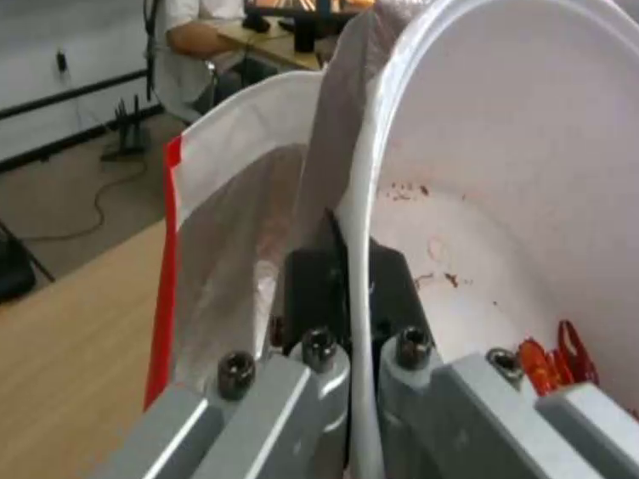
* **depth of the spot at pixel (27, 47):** 2308 millimeters.
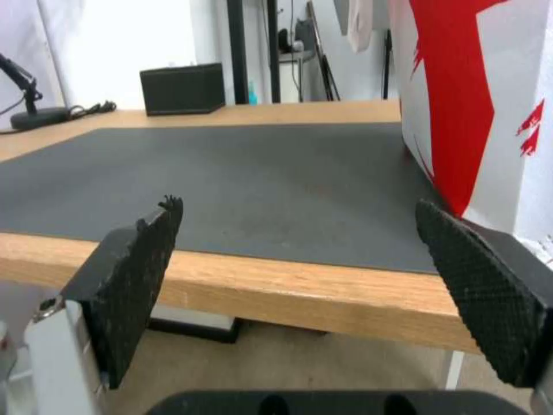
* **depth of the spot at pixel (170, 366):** 1136 millimeters.
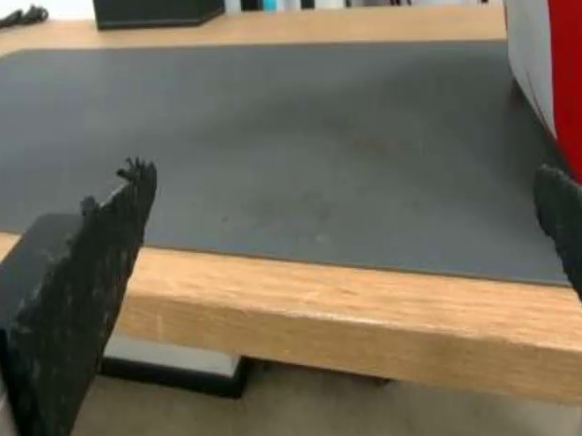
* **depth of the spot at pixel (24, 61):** 687 millimeters.
